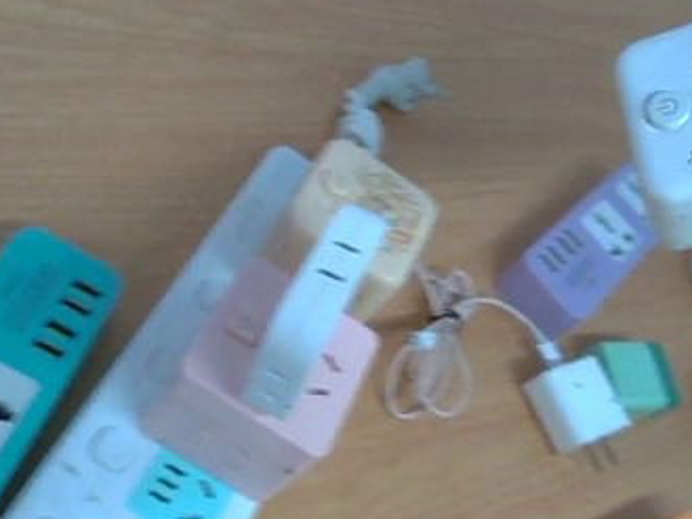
farther item, the spot at pixel (224, 358) vs the spot at pixel (619, 320): spot at pixel (619, 320)
camera depth of the spot at pixel (55, 284) (inches): 13
lens-to-spot at pixel (219, 95) distance (inches): 18
